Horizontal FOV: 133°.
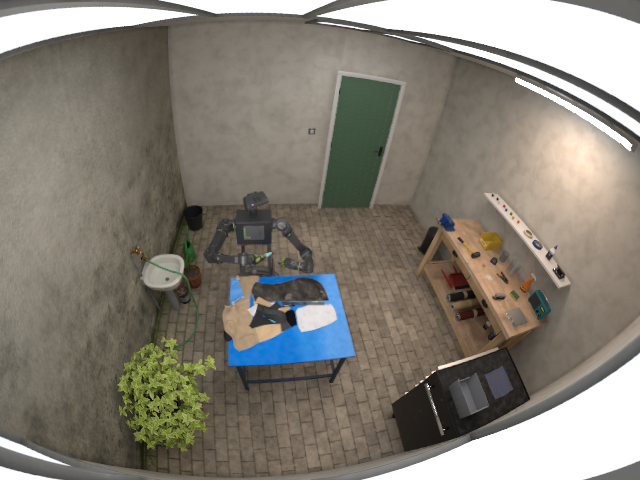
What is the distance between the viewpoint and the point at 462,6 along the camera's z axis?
351mm

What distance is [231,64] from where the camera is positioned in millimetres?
2609

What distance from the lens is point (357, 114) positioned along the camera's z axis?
126.87 inches

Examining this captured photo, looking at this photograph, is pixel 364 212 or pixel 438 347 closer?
pixel 438 347

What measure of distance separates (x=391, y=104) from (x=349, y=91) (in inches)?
23.50

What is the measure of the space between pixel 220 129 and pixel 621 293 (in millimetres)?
4474

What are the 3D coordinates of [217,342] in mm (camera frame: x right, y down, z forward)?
(-989, 989, 2401)

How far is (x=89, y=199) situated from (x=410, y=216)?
4235 mm

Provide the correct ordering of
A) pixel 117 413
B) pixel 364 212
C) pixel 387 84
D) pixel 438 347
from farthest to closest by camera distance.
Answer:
pixel 364 212 > pixel 387 84 > pixel 438 347 > pixel 117 413

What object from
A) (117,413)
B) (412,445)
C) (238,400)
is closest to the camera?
(117,413)

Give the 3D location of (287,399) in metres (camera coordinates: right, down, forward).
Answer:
(-0.282, 1.385, 2.100)

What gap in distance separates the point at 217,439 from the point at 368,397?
1375mm

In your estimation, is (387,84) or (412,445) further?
(387,84)

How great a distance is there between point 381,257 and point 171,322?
104.37 inches

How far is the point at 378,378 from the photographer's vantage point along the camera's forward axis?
2332 mm

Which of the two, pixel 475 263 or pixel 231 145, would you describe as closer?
pixel 475 263

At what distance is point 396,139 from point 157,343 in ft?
12.866

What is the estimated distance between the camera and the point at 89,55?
3.302 ft

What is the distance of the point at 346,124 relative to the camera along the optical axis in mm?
3301

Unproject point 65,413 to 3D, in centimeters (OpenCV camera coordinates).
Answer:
(-135.4, 92.3, 79.0)

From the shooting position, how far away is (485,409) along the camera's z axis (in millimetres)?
1267

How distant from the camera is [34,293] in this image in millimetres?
786

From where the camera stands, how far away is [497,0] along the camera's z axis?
0.235 meters
